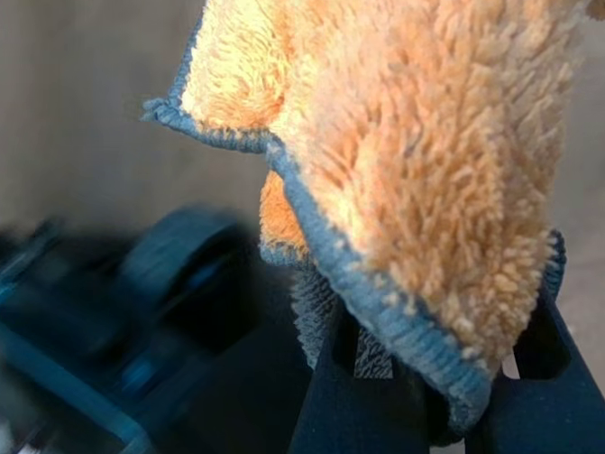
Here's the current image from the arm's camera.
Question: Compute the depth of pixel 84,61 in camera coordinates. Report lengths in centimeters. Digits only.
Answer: 61

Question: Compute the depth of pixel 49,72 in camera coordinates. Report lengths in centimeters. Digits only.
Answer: 64

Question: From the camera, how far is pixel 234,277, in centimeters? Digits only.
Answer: 59

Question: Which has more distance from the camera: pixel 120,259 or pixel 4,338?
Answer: pixel 120,259

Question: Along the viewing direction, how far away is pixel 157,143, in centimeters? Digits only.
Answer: 61

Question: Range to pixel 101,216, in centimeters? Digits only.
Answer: 70

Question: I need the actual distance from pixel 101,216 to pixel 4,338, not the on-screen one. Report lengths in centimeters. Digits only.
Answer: 28

